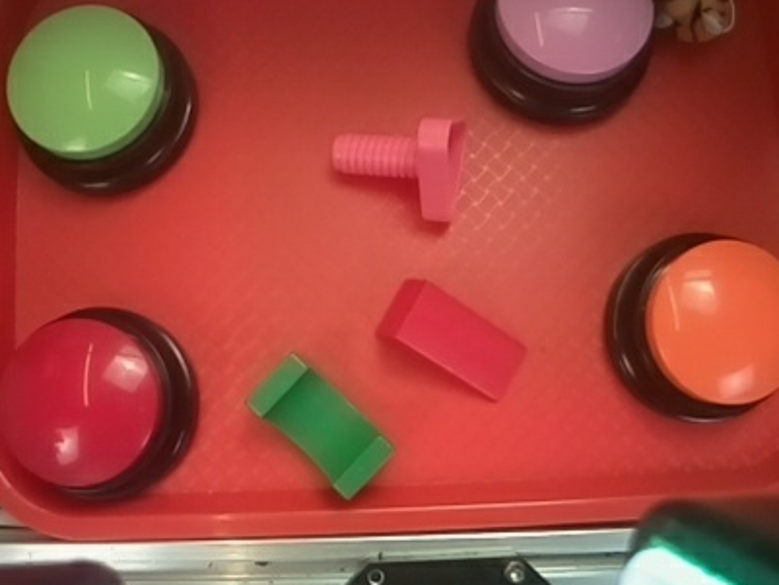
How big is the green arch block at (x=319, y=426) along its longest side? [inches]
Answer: 2.5 inches
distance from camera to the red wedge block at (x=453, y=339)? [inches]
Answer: 11.5 inches
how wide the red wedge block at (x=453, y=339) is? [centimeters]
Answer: 3.1 centimeters
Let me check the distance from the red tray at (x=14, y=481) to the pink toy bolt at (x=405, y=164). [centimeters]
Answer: 22.9 centimeters
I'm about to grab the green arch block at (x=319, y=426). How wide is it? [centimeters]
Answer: 3.0 centimeters
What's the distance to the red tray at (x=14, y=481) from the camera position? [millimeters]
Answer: 286 millimeters
